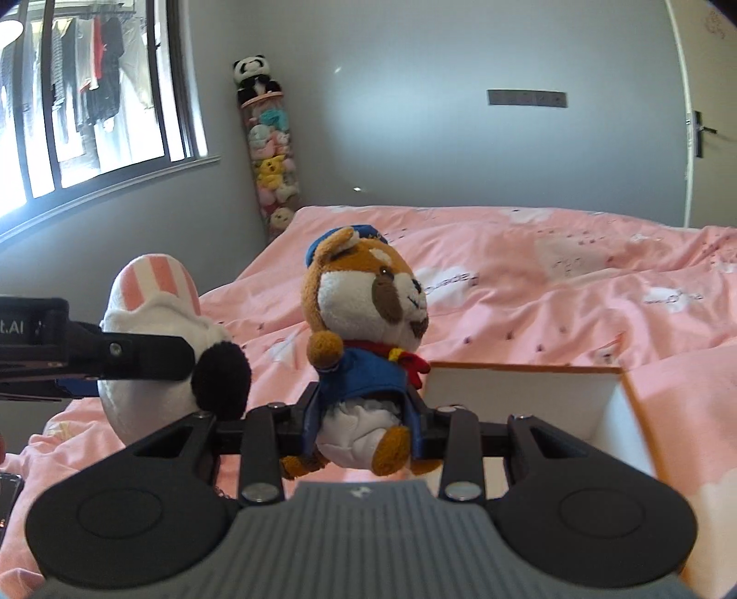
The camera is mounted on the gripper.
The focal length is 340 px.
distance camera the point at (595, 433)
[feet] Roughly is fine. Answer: Looks like 1 ft.
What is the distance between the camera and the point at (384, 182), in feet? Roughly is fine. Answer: About 6 ft.
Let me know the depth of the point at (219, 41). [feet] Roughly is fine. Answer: About 5 ft.
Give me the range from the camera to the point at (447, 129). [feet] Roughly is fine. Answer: 5 ft, roughly.
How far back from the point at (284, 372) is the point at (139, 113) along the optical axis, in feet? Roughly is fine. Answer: I'd say 3 ft.
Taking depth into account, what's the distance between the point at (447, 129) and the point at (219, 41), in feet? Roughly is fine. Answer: Somewhere around 5 ft.
